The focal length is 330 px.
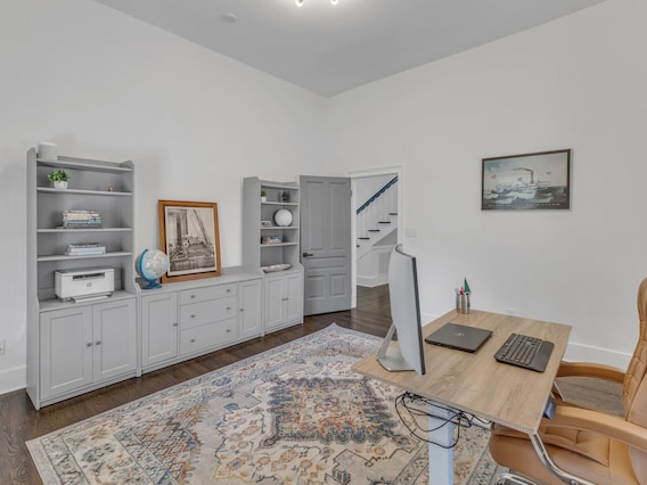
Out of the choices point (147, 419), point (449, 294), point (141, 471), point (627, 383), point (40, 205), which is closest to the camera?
point (627, 383)

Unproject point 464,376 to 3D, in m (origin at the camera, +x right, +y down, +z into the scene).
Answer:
(0.58, 0.55, 1.38)

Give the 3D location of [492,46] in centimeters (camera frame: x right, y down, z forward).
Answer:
(199, -232, 395)

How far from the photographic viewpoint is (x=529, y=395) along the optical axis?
4.03ft

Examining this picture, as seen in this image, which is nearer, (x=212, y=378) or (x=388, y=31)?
(x=212, y=378)

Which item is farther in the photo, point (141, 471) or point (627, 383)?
point (141, 471)

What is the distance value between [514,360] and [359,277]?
19.7ft

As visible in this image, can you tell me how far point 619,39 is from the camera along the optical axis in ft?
10.5

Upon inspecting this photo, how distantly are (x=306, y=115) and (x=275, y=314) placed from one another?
126 inches

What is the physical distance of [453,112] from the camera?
428cm

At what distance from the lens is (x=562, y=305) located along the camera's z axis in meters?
3.57

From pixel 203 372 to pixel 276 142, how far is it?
3.29 metres

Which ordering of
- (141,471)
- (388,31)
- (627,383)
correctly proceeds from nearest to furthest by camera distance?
(627,383)
(141,471)
(388,31)

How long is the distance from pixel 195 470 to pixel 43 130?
3.03m

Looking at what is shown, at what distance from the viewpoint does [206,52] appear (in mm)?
4070

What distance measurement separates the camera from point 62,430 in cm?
225

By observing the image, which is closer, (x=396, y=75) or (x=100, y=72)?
(x=100, y=72)

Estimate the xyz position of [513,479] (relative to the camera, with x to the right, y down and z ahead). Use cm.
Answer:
(90, 113, 160)

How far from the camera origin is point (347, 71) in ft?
15.5

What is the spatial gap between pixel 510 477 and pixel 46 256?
3562 mm

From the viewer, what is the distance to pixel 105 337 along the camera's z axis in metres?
2.86

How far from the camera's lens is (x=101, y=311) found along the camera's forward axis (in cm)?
284

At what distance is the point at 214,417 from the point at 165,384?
791 mm
